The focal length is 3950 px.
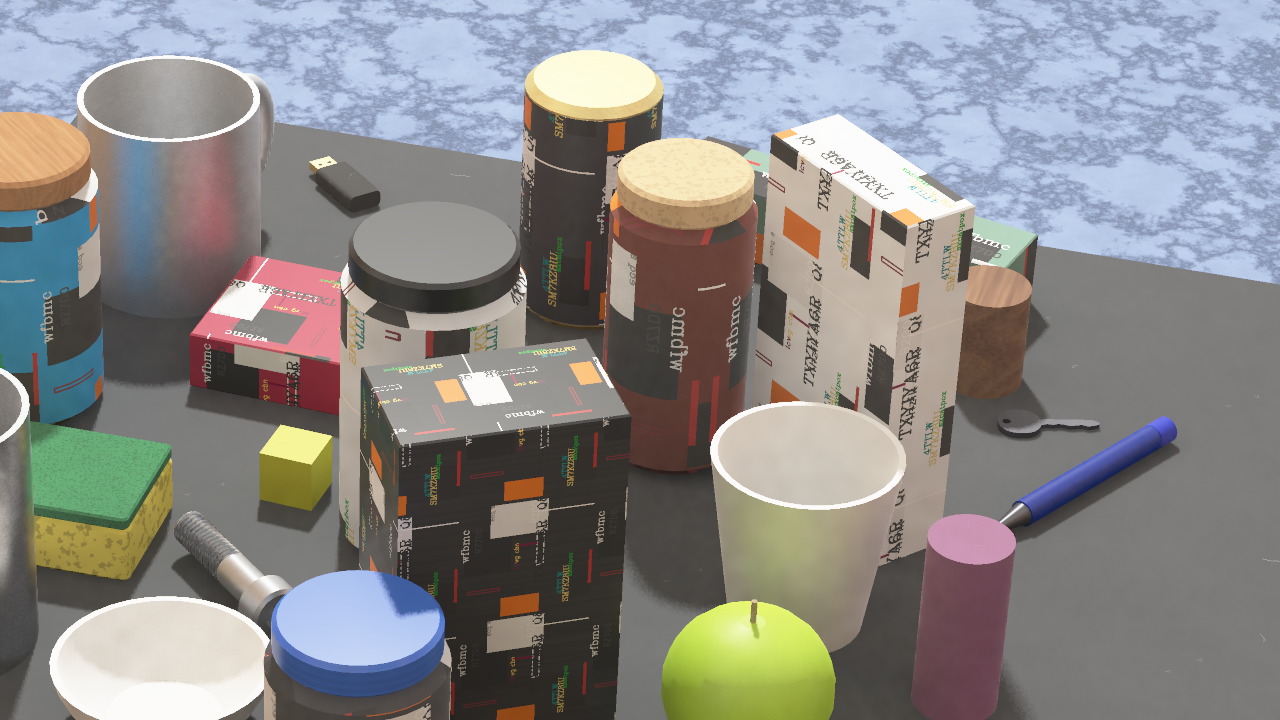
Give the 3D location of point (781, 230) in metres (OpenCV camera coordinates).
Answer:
(0.062, -0.057, 1.739)

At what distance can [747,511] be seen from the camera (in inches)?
65.09

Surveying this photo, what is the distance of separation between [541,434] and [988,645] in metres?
0.22

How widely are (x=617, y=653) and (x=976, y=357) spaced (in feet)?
1.05

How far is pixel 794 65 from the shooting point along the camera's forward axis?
4.17 metres

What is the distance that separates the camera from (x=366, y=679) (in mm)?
1497

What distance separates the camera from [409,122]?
4020mm

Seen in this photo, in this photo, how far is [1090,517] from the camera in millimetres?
1796

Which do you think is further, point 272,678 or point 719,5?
point 719,5

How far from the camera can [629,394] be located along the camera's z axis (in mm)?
1788

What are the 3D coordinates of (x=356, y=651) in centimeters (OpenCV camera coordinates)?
(-10.8, 11.1, 150.3)

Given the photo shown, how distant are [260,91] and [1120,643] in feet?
1.73

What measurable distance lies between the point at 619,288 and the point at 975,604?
9.58 inches

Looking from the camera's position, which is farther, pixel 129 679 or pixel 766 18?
pixel 766 18

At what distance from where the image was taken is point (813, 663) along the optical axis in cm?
159.8

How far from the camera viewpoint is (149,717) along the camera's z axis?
5.351 ft

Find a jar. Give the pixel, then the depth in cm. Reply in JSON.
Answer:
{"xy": [679, 297], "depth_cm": 175.3}

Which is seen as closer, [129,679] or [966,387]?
[129,679]

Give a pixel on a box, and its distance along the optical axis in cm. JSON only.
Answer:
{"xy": [866, 300], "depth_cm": 170.0}
